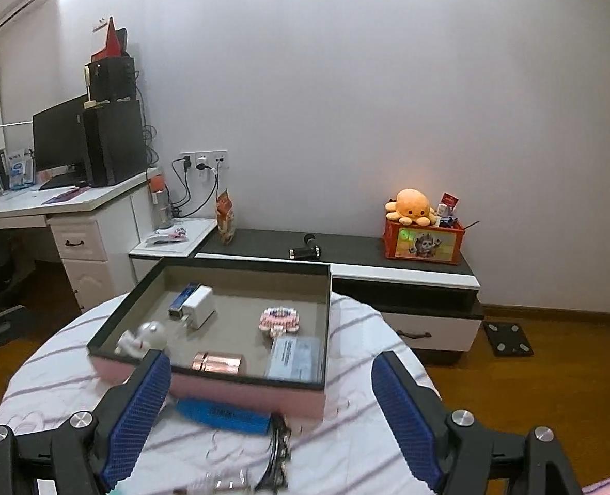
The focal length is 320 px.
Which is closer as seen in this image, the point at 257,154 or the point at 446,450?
the point at 446,450

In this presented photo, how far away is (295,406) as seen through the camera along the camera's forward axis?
0.290 metres

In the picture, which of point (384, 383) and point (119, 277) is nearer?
point (384, 383)

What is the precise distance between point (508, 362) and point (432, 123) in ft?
3.776

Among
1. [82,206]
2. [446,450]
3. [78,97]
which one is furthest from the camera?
[78,97]

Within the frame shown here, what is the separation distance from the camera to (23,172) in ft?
4.913

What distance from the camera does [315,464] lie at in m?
0.248

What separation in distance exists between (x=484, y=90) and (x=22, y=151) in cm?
274.0

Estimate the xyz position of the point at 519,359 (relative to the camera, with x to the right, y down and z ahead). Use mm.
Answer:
(1086, 517, 1245)

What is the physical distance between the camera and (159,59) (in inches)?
47.84

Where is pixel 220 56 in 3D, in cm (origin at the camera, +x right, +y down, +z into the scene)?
(-34.6, -86.2, 120.2)

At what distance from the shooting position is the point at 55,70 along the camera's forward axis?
1.240 metres

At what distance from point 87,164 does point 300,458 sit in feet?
4.593

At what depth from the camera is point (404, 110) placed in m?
1.230

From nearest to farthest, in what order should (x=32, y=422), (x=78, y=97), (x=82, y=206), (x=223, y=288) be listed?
(x=32, y=422) < (x=223, y=288) < (x=82, y=206) < (x=78, y=97)

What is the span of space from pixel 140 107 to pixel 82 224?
2.208ft

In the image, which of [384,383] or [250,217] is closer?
[384,383]

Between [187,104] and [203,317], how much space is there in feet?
4.074

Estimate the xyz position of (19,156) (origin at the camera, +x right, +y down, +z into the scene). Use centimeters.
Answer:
(-194.7, -70.3, 148.3)

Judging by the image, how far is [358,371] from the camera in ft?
1.177

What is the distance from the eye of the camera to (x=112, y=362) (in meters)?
0.295

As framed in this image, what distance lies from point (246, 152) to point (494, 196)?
1188 millimetres

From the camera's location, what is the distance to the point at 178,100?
1.304m
